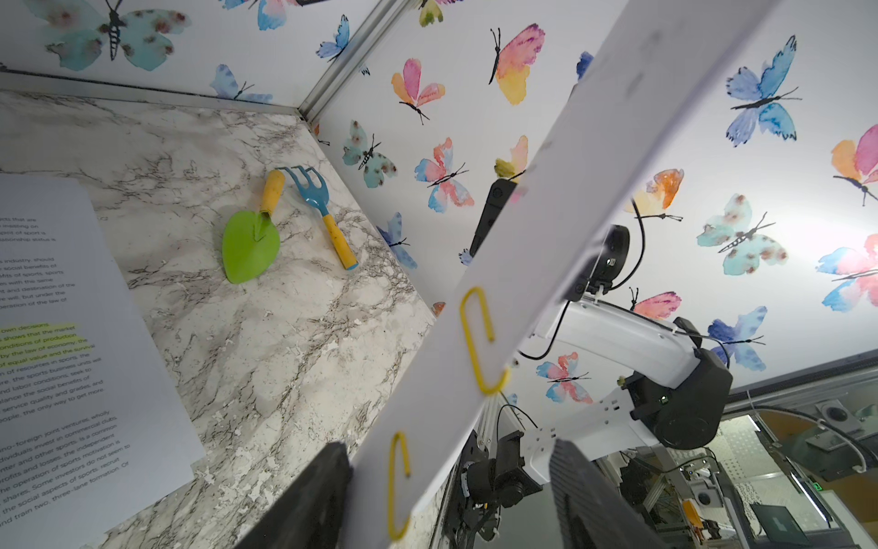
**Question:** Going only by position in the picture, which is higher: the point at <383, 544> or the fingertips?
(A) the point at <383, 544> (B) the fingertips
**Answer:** (B) the fingertips

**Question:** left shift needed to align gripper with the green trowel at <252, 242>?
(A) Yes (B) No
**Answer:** (A) Yes

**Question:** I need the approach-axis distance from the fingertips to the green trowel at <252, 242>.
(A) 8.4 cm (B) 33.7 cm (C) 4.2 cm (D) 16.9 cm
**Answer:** (B) 33.7 cm

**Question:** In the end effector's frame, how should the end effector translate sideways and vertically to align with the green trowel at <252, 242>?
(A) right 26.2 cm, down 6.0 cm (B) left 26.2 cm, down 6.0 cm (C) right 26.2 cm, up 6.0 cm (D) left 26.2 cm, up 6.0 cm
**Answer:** (B) left 26.2 cm, down 6.0 cm

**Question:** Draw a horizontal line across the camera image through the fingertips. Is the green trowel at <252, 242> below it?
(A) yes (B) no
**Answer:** (B) no

